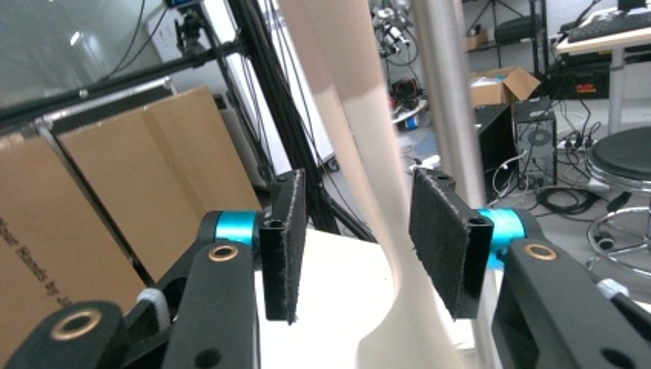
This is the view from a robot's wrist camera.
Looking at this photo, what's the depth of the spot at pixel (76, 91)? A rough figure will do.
Close to 90cm.
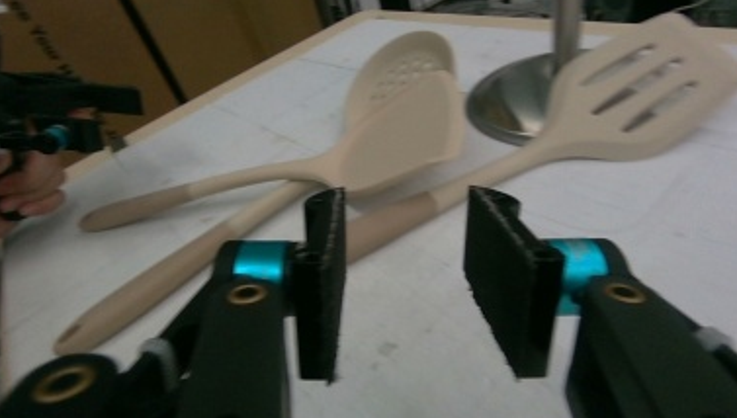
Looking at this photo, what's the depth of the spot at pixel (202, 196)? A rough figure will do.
Close to 31cm.
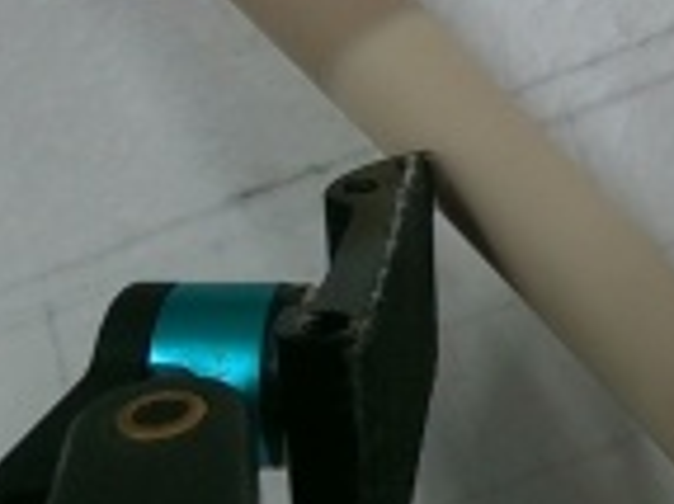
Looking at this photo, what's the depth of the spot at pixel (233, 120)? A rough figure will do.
Close to 14cm.
